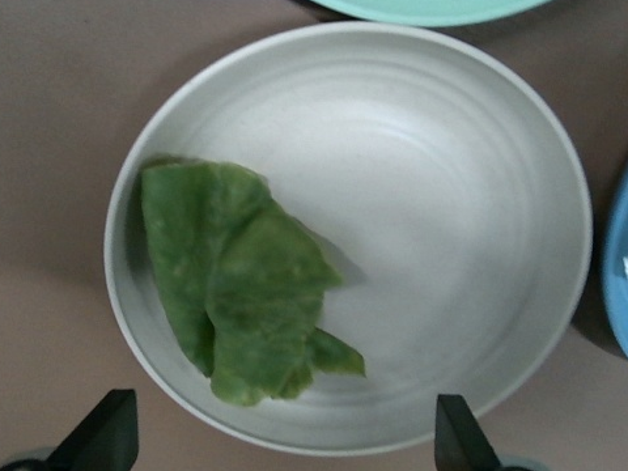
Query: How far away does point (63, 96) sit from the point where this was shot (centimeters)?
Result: Around 19.4 centimeters.
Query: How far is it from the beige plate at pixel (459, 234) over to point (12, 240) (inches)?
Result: Just about 7.6 inches.
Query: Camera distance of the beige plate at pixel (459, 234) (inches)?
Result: The depth is 8.8 inches.
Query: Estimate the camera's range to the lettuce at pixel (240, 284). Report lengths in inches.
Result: Roughly 7.8 inches.
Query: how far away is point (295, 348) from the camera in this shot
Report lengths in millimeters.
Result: Somewhere near 217 millimeters.
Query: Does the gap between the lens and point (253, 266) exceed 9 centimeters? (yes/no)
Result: Yes.
